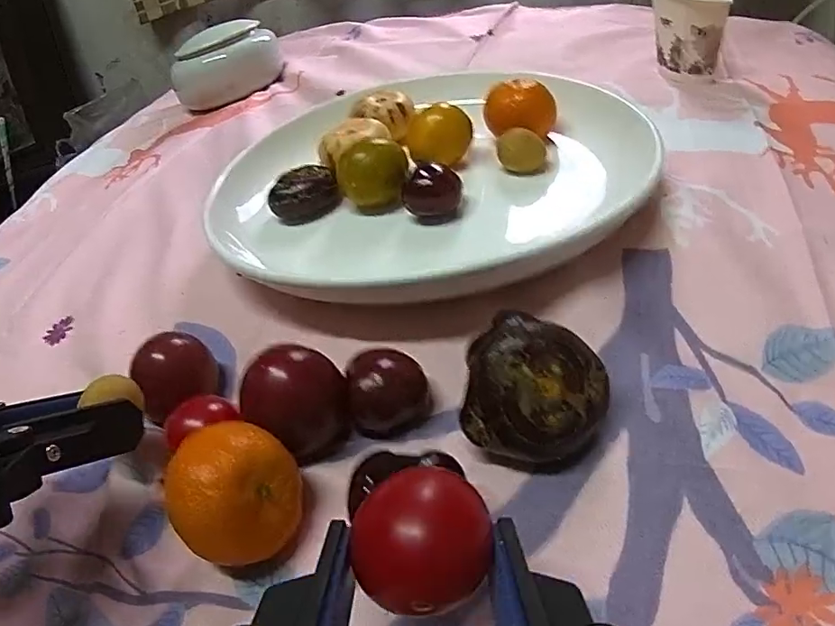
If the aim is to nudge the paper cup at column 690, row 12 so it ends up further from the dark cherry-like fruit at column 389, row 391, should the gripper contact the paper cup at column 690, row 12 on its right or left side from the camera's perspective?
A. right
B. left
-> B
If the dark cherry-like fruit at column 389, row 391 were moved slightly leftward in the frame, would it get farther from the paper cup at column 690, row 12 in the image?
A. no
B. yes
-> B
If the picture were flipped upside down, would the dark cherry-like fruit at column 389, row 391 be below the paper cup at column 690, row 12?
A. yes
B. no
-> B
